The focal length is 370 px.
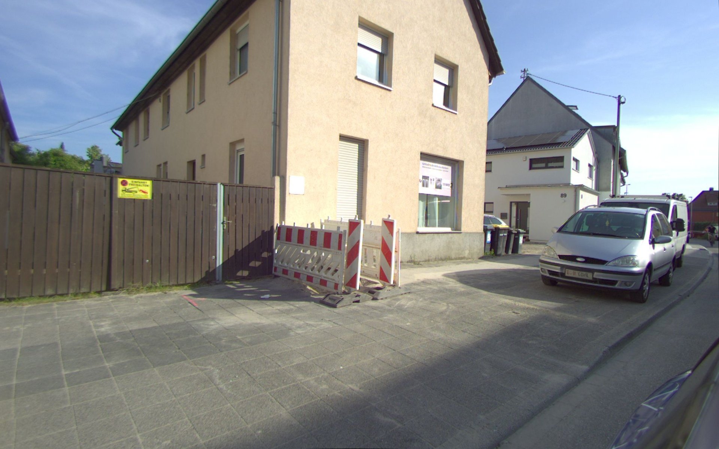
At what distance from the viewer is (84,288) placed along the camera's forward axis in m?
5.32

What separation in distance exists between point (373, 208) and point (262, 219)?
9.36 ft

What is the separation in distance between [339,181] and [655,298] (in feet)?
21.5

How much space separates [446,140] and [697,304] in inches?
257

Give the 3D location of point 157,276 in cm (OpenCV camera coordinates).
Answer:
(-342, 94, 643)

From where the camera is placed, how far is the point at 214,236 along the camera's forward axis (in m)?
6.57

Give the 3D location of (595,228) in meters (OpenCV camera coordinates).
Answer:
(5.63, 0.18, 8.70)

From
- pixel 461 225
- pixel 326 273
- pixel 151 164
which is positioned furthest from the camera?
pixel 151 164

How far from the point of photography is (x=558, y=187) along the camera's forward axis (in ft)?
67.6

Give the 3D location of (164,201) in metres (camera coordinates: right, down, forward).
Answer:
(-3.10, -0.30, 6.08)

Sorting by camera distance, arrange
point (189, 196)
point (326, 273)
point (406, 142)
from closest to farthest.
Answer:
point (189, 196) → point (326, 273) → point (406, 142)

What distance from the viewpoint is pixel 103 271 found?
5540 millimetres

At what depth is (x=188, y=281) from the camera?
20.7 feet

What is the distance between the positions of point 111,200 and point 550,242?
7.87 m

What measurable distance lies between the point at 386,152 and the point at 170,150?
9.18 meters

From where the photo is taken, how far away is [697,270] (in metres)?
11.3

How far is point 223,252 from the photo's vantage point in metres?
6.69

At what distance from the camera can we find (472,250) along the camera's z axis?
11.7 m

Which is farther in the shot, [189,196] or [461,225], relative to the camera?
[461,225]

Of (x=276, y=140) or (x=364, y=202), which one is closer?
(x=276, y=140)

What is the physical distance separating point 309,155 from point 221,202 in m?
2.08

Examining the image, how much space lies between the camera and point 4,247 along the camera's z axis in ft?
15.8

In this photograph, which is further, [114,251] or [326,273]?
[326,273]
